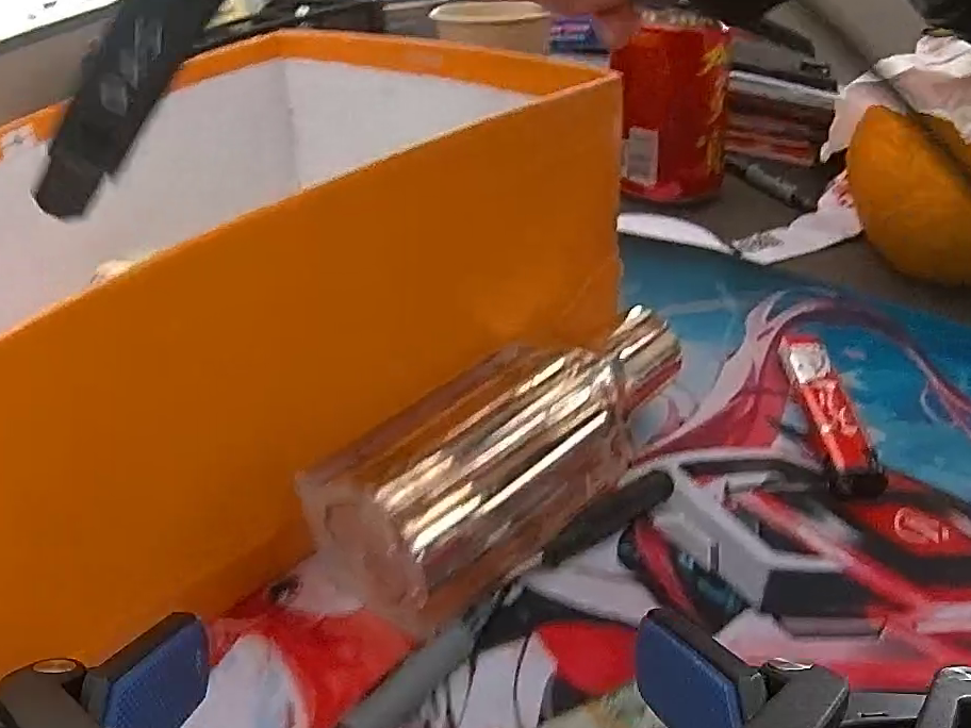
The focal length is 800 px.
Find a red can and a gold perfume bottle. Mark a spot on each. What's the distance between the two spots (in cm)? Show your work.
Red can: at (674, 67), depth ≈ 34.9 cm
Gold perfume bottle: at (443, 500), depth ≈ 18.4 cm
Offset in the image plane ≈ 22.9 cm
Depth offset = 34.9 − 18.4 = 16.5 cm
Straight-line distance = √(offset in the image plane² + depth offset²) = √(22.9² + 16.5²) = 28.2 cm
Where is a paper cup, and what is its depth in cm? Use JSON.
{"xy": [484, 25], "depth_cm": 41.3}
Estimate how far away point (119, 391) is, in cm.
15.7
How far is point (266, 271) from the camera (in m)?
0.172
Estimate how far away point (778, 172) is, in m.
0.435
